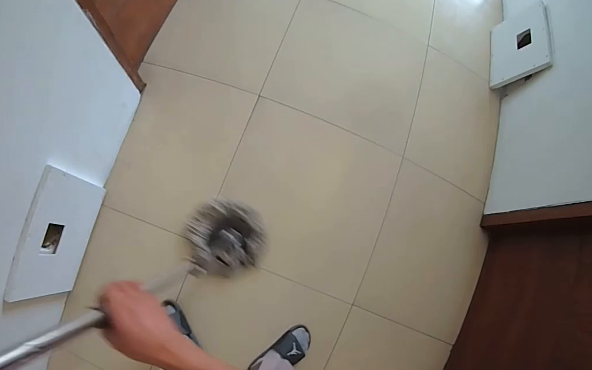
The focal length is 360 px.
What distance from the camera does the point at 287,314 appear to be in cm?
116.9

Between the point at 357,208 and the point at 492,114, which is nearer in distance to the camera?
the point at 357,208

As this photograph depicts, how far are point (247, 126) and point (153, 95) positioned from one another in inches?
14.81

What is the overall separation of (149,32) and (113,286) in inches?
44.96

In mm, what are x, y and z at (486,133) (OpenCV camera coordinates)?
(867, -266, 1445)

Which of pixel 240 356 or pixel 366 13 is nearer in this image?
pixel 240 356

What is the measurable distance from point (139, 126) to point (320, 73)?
0.711 meters

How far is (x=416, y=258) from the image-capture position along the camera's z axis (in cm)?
127.4

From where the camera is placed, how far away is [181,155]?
121.6 centimetres

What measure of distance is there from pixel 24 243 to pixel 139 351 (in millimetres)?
648

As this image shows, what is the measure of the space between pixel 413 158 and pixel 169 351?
46.69 inches

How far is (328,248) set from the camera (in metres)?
1.222

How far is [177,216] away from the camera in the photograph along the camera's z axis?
1.156 metres

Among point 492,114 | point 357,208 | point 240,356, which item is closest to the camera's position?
point 240,356

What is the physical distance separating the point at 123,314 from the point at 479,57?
1826mm

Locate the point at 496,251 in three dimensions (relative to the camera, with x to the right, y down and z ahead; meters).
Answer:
(0.786, 0.210, 1.209)

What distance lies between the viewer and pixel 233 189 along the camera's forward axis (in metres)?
1.215

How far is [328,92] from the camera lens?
1345 millimetres

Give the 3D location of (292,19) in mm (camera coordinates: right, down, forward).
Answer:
(15, -702, 1403)

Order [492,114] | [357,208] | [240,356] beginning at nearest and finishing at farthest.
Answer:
[240,356] < [357,208] < [492,114]

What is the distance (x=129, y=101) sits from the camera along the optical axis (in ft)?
3.827

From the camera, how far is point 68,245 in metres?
0.973
